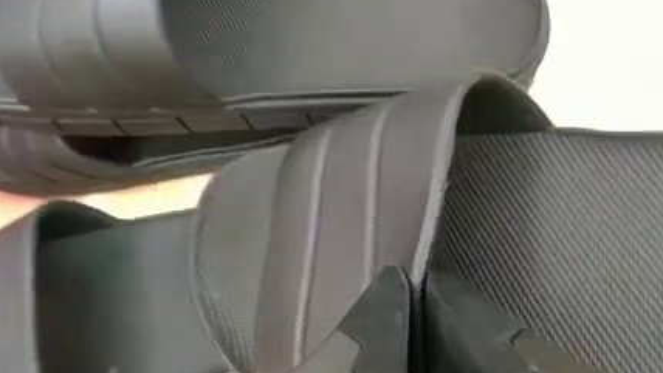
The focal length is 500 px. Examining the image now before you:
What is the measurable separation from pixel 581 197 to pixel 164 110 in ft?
0.494

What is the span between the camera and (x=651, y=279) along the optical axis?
0.388 ft

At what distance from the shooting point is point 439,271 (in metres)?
0.098

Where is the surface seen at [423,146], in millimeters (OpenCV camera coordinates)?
(21, -9, 110)

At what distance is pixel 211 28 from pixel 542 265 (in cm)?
15.8

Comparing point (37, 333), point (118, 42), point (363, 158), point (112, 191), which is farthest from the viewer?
point (112, 191)

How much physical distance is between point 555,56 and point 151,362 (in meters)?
0.223

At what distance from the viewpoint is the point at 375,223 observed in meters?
0.117

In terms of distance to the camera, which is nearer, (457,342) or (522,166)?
(457,342)

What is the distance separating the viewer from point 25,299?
0.201 meters

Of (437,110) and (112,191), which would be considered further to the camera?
(112,191)

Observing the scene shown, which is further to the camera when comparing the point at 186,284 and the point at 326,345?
the point at 186,284

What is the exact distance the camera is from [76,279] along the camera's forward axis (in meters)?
0.217

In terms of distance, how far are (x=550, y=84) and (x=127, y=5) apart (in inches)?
6.94

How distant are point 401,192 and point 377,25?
0.120 m

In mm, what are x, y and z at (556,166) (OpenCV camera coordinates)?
(62, -6, 134)

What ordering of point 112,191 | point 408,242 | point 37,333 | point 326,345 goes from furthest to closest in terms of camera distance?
1. point 112,191
2. point 37,333
3. point 408,242
4. point 326,345

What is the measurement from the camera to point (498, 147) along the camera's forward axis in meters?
0.139

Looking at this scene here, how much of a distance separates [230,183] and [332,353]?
0.427 ft

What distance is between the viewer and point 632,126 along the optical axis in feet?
0.681

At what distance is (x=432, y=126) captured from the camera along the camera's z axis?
0.361ft

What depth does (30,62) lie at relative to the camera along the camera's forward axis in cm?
18.9

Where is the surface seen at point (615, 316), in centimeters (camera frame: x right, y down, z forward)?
(7.1, 3.2, 11.8)
